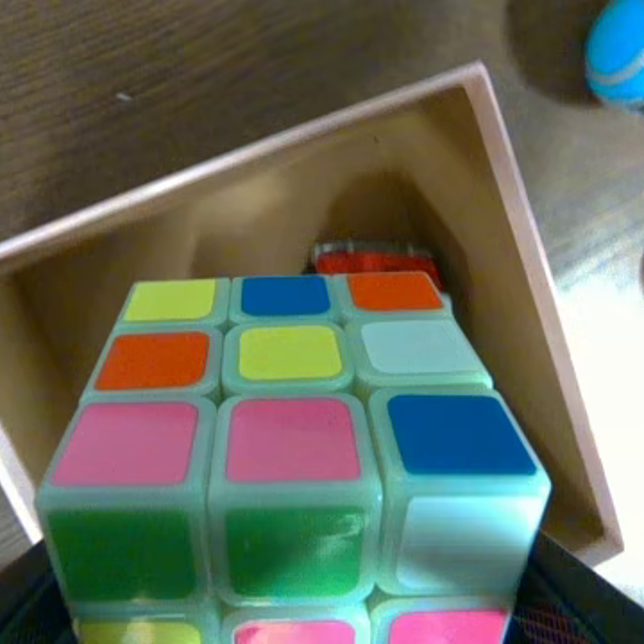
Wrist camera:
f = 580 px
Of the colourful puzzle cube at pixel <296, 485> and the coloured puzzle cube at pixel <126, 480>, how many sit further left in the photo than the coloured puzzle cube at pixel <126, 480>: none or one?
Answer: None
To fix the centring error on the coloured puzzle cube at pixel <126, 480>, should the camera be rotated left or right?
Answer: Left
